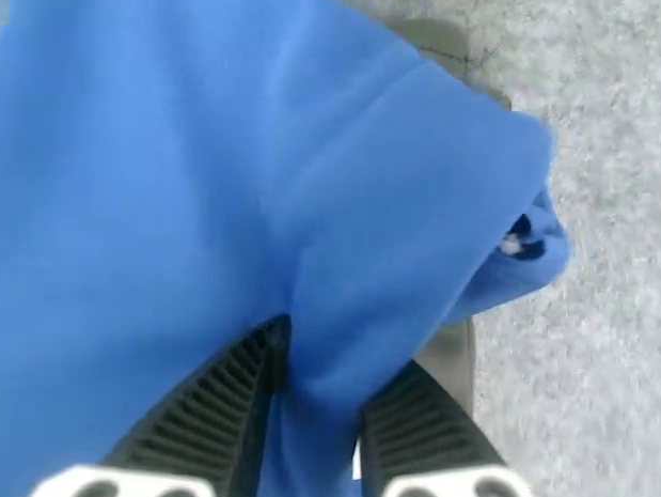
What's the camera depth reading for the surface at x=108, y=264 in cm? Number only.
14.2
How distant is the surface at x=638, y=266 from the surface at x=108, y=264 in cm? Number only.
20.8
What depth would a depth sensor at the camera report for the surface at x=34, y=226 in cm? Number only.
14.1
